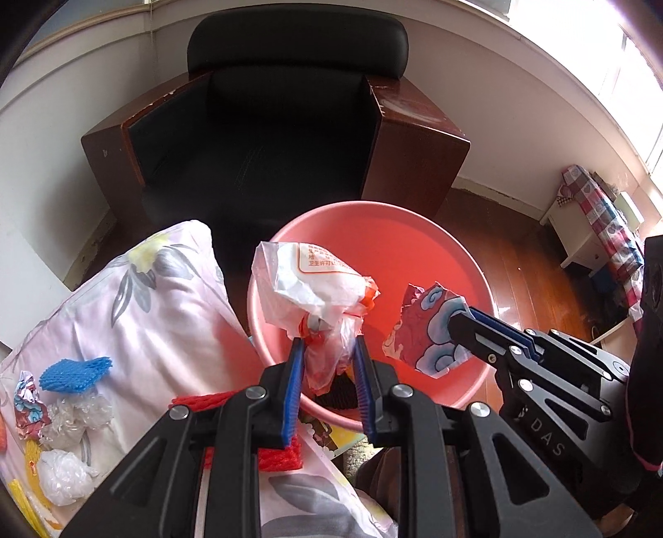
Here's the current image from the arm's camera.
range to the spot at <338, 496>: 143 millimetres
depth at the spot at <394, 188>: 482 millimetres
measured depth of the spot at <513, 345>: 109 millimetres
distance camera to the spot at <339, 397>: 340 millimetres
camera range to the spot at <511, 277>: 947 millimetres
camera depth of the spot at <143, 382>: 164 millimetres
depth at the spot at <342, 450>: 325 millimetres
